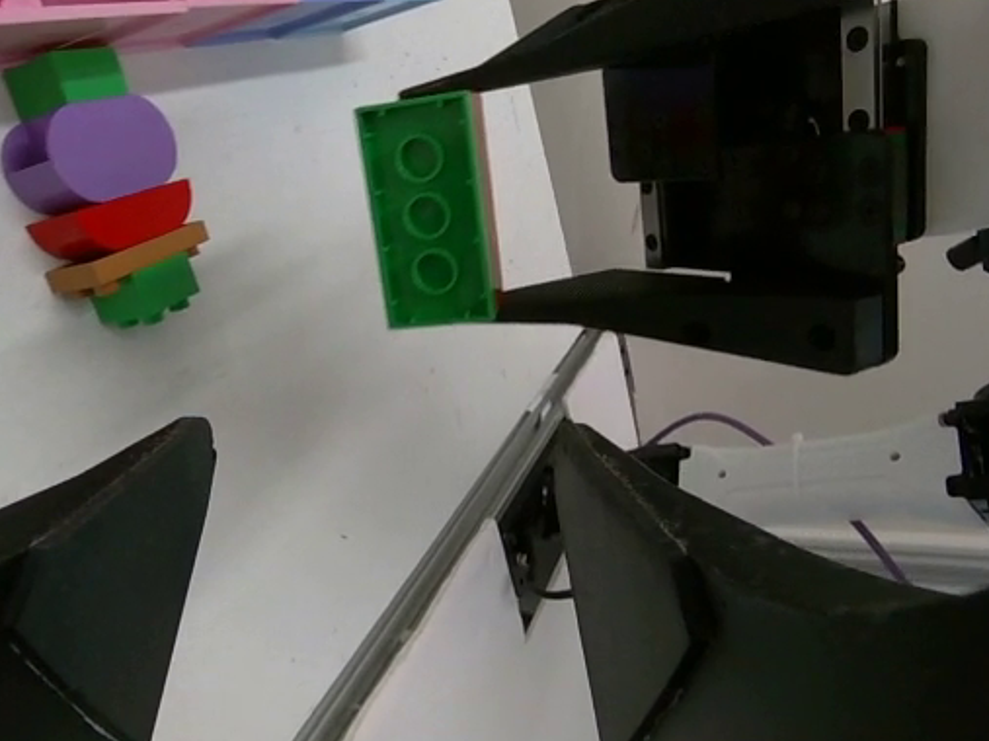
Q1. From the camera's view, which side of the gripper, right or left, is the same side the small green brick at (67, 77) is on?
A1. Left

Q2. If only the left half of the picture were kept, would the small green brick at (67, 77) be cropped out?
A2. No

